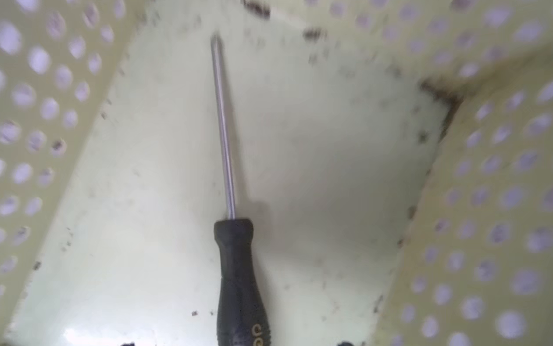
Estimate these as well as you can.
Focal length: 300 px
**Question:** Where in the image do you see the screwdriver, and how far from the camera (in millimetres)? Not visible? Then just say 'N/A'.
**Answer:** column 237, row 294, 143 millimeters

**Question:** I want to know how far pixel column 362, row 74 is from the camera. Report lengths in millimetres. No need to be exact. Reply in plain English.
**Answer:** That's 183 millimeters.

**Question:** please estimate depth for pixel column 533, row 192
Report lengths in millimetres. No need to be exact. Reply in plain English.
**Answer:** Around 126 millimeters.

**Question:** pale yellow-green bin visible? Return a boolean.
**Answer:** true

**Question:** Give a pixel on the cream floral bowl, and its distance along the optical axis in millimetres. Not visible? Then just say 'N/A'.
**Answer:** N/A

